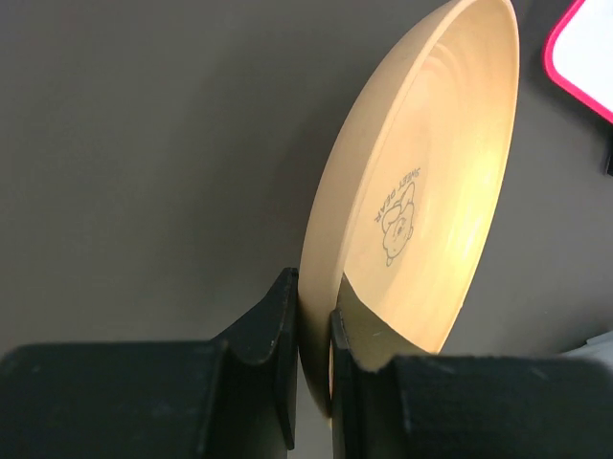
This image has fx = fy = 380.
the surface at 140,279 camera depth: 0.20m.
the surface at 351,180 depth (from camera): 0.10m.
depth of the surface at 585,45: 0.25m.
